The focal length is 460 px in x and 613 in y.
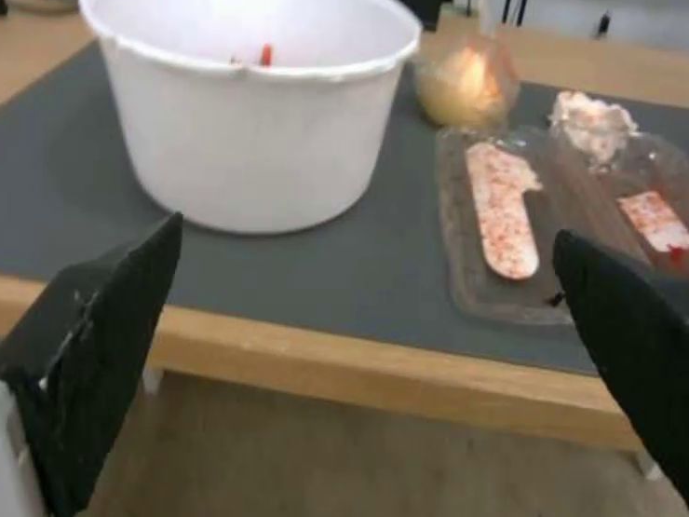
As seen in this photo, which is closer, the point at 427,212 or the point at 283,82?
the point at 283,82

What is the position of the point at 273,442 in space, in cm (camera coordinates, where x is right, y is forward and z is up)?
(-17.6, 111.9, -33.8)

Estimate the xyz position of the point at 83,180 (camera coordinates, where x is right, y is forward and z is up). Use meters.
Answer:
(-0.182, 0.306, 0.041)

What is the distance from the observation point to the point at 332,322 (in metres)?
0.254

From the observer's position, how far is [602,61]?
2.234 ft

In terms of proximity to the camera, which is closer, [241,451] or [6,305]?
[6,305]

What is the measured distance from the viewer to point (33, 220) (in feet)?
0.890

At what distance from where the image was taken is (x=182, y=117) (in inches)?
9.69

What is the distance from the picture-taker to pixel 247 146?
254 millimetres

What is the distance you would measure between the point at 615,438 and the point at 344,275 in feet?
0.530

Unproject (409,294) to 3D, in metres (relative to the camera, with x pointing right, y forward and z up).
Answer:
(0.039, 0.276, -0.016)

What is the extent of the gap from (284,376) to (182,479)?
91.6 cm

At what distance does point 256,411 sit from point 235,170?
0.978 metres

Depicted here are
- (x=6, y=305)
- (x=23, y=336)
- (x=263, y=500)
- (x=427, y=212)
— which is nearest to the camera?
(x=23, y=336)

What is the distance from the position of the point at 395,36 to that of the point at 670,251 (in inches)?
8.60

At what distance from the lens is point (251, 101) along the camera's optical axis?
23.8cm

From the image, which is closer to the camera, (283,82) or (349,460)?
(283,82)

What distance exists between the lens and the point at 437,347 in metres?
0.251

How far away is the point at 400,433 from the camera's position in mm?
1178

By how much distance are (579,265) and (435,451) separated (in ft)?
3.678

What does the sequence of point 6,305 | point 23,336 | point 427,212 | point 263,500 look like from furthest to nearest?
point 263,500 > point 427,212 > point 6,305 > point 23,336

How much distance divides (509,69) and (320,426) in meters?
0.883

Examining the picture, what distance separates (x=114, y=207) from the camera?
292mm
